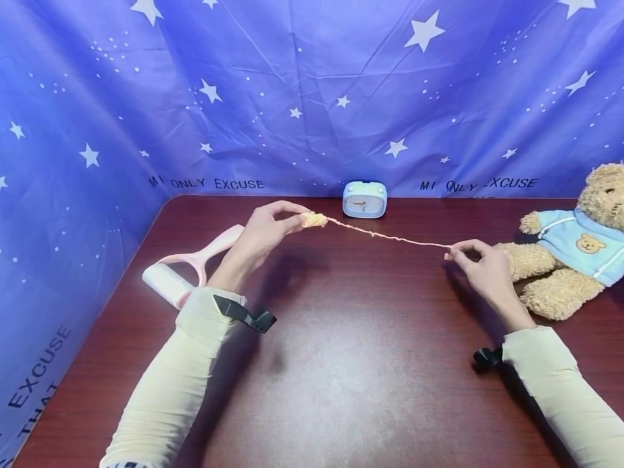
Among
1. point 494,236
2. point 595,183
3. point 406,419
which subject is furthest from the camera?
point 494,236

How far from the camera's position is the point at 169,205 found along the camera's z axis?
74.7cm

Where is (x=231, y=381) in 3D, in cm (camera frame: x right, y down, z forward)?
(-12.1, 24.9, 47.1)

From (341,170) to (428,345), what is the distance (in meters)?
0.392

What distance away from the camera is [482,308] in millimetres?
501

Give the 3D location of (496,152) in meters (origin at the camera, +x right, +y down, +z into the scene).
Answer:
(0.361, -0.176, 0.562)

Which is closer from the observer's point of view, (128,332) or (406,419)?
(406,419)

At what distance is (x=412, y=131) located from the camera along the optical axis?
53.3cm

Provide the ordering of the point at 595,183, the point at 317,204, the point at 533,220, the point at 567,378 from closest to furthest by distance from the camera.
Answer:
the point at 567,378 → the point at 595,183 → the point at 533,220 → the point at 317,204

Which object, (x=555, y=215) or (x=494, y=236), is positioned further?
(x=494, y=236)

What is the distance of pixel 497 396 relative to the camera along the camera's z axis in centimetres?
41.4

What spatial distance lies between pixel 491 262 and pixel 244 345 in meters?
0.417

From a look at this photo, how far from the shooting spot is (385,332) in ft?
1.608

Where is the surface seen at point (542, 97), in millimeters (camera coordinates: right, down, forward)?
(375, -247, 463)

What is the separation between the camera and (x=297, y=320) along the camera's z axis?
0.518 metres

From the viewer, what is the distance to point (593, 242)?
1.505 ft

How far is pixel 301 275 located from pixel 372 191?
0.751ft

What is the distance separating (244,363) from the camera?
0.487 m

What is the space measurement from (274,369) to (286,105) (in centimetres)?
46.1

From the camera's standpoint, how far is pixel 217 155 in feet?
2.145

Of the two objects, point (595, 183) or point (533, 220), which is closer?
point (595, 183)

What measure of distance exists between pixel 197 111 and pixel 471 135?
519mm

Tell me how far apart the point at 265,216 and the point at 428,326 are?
1.092 ft
